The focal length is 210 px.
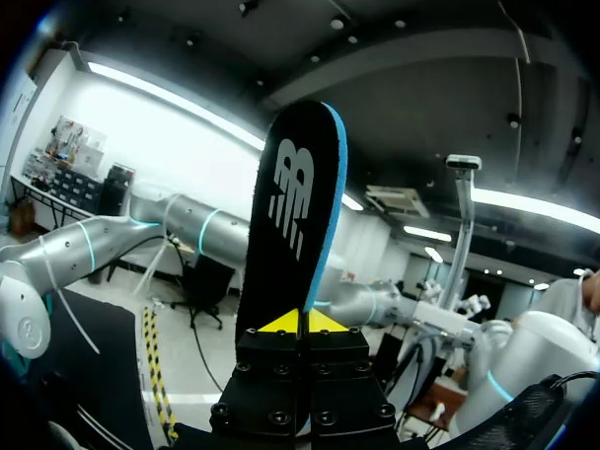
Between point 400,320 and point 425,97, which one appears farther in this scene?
point 425,97

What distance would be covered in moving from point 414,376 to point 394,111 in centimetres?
270.6

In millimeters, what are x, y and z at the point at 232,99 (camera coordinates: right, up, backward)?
(-1005, 1859, -2555)

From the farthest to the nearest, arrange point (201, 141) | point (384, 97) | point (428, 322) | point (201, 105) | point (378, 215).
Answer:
point (378, 215) → point (201, 141) → point (201, 105) → point (384, 97) → point (428, 322)

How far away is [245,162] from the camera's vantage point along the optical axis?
3220 millimetres

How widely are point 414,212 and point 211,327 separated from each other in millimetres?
3926

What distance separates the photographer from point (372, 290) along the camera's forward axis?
0.513 m

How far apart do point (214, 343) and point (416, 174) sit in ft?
13.061

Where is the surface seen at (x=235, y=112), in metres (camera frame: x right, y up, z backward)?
(-0.956, 1.648, -2.642)

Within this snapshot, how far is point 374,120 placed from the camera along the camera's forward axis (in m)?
2.537

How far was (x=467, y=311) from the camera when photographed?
2404 millimetres

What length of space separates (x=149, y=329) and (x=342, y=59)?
3.088 metres

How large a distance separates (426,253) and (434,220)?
7.353 feet

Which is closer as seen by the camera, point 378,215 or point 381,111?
point 381,111

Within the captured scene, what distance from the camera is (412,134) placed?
7.922ft

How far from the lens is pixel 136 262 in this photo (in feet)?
7.687

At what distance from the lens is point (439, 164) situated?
104.17 inches

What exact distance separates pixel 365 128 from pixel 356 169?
1310 millimetres

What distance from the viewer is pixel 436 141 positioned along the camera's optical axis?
2.246 meters

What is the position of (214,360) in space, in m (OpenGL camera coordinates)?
(-0.796, -1.235, -1.498)

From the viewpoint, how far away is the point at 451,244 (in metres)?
4.322

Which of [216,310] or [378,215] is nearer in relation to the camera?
[216,310]

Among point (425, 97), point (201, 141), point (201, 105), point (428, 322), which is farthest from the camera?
point (201, 141)
